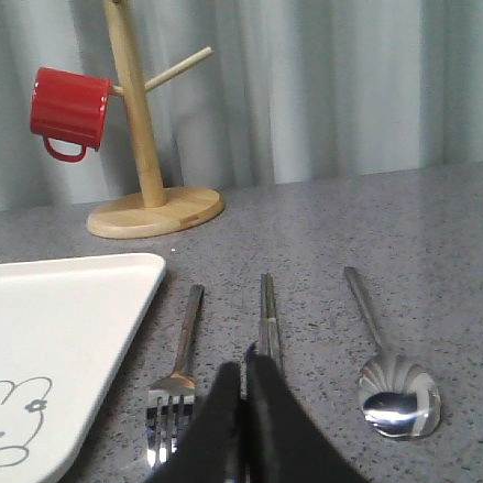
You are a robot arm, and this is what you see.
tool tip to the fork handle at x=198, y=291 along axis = 0.27 m
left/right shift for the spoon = Right: 0.07 m
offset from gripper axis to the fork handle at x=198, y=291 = Left: 0.03 m; down: 0.10 m
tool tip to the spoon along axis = 0.12 m
